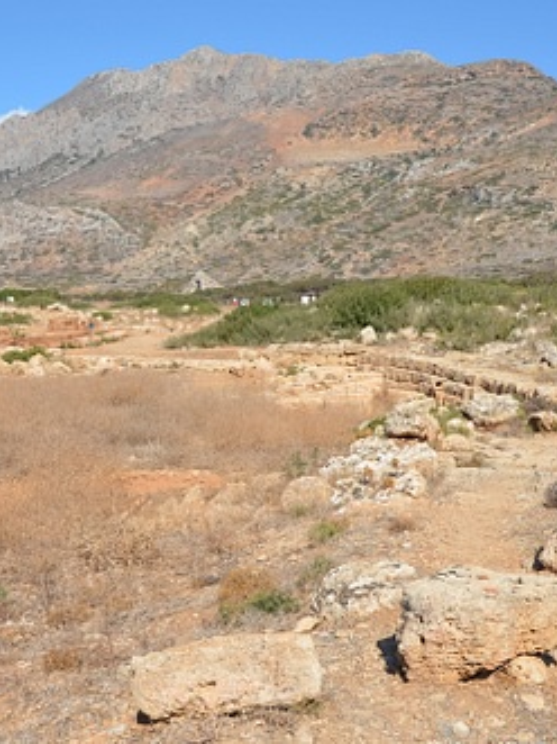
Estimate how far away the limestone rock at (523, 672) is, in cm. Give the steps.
Opposite edges: (503, 668), (548, 671)
Real size ≈ 24.6 cm
Size in the image = √((548 − 503)² + (671 − 668)²) = 45 px
Focal length ≈ 870 px
Distance = focal length × real size ÷ size in the image = 870 × 24.6 ÷ 45 = 475.6 cm
